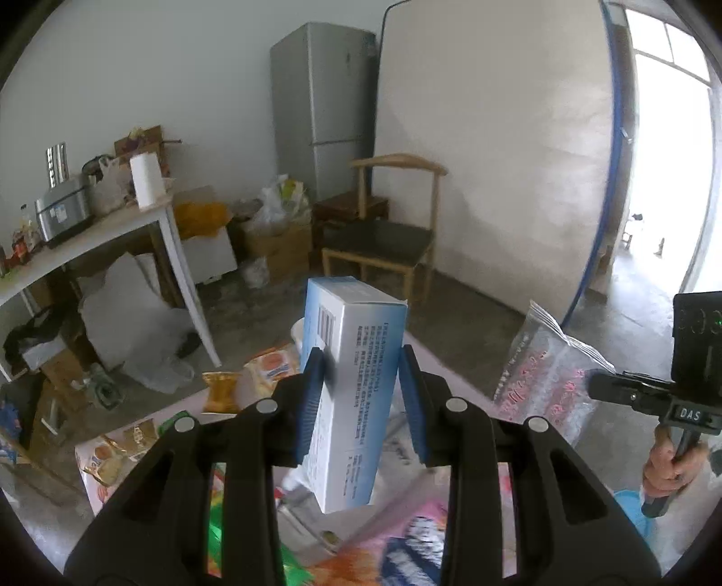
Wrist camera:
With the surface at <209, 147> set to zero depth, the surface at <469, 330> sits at -1 ft.
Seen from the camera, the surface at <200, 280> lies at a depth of 5 ft.
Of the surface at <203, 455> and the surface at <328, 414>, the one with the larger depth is the surface at <328, 414>.
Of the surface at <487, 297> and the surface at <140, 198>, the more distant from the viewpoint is the surface at <487, 297>.
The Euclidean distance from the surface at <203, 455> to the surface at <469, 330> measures 4 ft.
